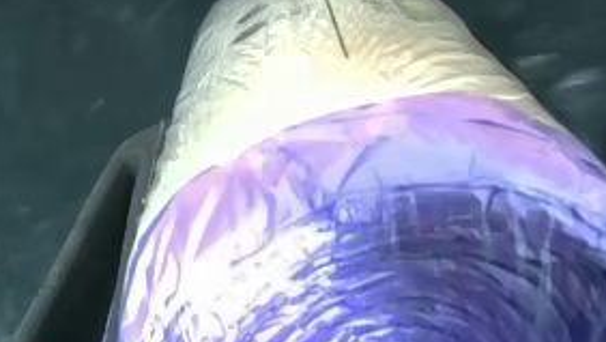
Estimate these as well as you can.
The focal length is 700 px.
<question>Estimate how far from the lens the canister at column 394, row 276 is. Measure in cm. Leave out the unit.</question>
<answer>6.2</answer>
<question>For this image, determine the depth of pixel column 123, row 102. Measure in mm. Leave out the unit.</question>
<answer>210</answer>
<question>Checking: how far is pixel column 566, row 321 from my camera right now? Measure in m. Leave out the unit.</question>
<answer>0.064</answer>
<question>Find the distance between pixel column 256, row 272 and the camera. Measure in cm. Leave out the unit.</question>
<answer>6.2</answer>
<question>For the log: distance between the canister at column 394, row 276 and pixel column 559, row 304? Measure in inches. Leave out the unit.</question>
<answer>0.6</answer>
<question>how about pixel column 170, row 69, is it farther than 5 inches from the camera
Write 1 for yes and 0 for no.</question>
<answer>1</answer>
